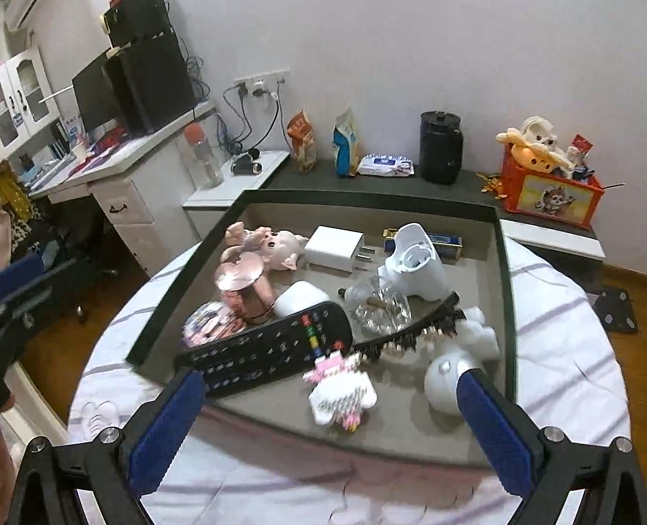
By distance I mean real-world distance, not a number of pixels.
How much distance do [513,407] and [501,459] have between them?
0.057 feet

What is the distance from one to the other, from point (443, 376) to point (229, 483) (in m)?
0.172

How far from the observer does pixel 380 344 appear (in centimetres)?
21.0

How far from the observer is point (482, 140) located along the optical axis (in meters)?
0.897

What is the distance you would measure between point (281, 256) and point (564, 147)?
1097 millimetres

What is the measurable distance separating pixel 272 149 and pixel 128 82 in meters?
0.673

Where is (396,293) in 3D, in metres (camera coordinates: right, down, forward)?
(0.061, 0.025, 0.244)

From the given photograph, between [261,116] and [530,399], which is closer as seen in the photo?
[530,399]

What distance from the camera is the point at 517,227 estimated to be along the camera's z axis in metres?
0.752

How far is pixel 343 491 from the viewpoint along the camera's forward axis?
16.1cm

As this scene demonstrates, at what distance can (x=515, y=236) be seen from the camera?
2.394ft

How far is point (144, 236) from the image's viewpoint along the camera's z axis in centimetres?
100.9

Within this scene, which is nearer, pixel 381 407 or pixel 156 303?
pixel 381 407

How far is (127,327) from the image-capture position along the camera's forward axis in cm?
29.1

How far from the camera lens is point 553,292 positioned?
9.32 inches

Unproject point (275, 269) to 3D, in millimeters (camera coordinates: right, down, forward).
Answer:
(-47, 6, 298)

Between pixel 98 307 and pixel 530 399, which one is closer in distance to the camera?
pixel 530 399

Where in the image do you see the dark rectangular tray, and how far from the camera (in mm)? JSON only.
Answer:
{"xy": [501, 265], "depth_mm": 222}
